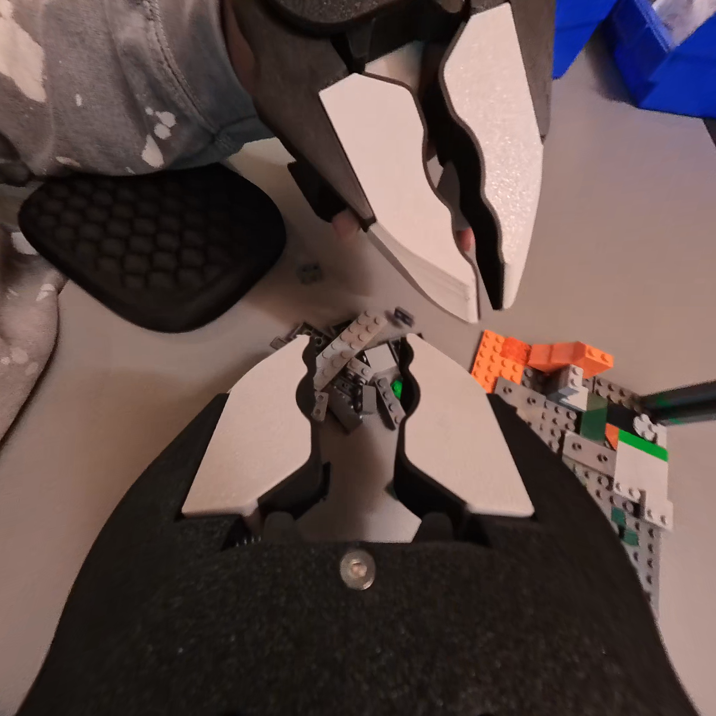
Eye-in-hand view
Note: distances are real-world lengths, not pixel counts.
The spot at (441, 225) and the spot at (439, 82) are 4.2 cm apart.
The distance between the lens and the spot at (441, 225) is 10.1 cm.
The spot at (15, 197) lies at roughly 22.1 cm from the camera.
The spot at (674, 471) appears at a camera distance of 19.0 cm.
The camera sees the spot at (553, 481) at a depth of 6.8 cm.
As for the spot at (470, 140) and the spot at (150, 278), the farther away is the spot at (150, 278).
